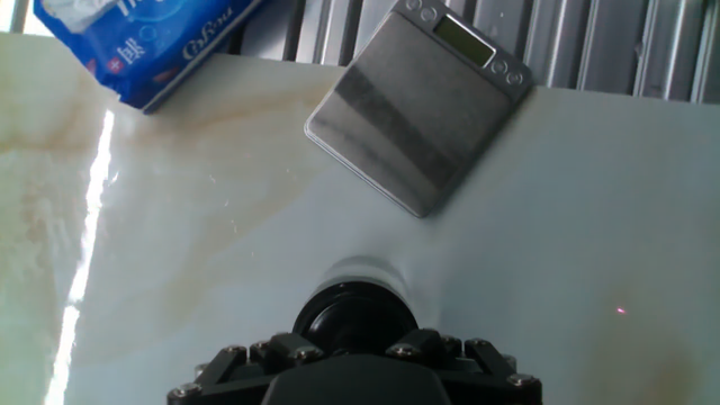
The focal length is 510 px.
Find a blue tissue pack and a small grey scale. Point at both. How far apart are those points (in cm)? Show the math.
Blue tissue pack: at (141, 41), depth ≈ 31.7 cm
Small grey scale: at (425, 95), depth ≈ 34.0 cm
Offset in the image plane ≈ 18.2 cm
Depth offset = 34.0 − 31.7 = 2.3 cm
Straight-line distance = √(offset in the image plane² + depth offset²) = √(18.2² + 2.3²) = 18.3 cm
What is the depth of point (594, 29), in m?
0.35
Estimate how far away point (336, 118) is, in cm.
34.2
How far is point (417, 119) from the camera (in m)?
0.34
